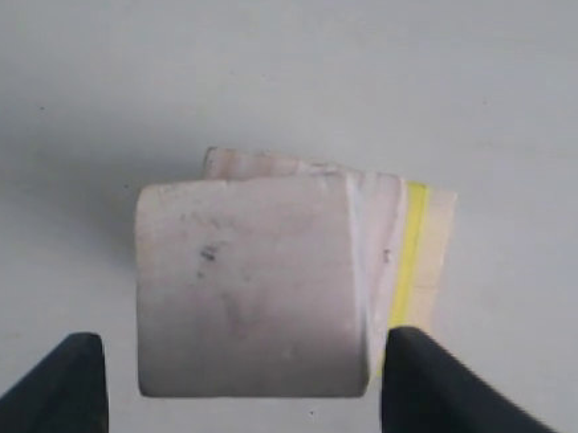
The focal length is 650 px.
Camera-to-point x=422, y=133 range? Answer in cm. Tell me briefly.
Estimated at 33.6 centimetres.

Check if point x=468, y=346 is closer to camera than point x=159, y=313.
No.

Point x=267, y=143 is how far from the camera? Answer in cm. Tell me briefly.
Point x=267, y=143 sits about 35.4 centimetres away.

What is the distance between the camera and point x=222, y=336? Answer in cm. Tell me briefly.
11.1 centimetres, roughly.

